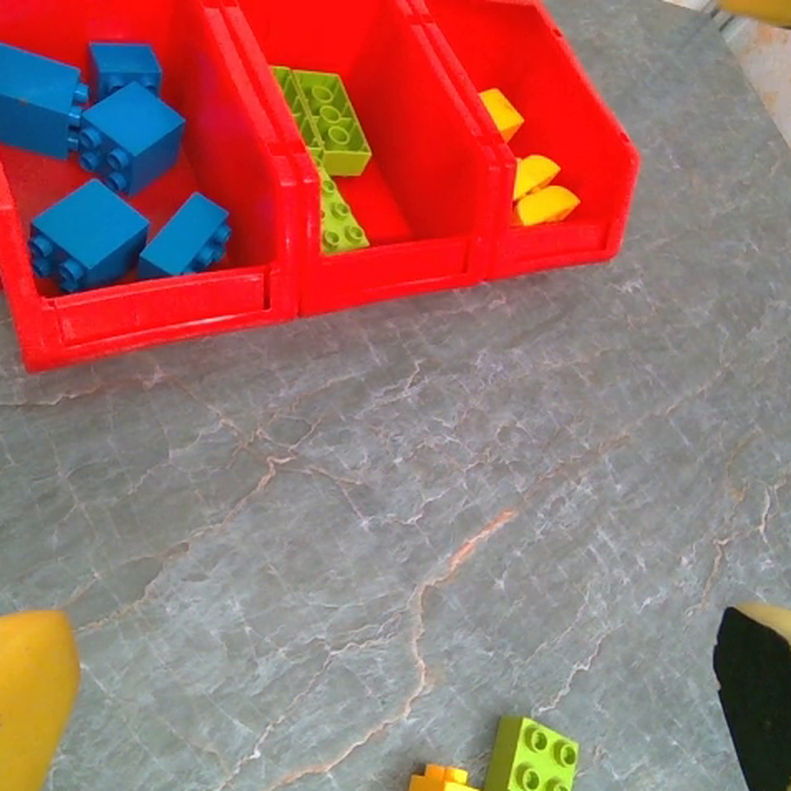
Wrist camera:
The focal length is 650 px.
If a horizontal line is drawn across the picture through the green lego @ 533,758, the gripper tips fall above it.
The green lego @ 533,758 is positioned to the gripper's right.
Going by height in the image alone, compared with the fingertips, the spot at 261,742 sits lower.
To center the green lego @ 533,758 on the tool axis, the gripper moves 2.5in right and 7.6in down.
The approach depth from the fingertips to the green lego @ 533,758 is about 4.6in.
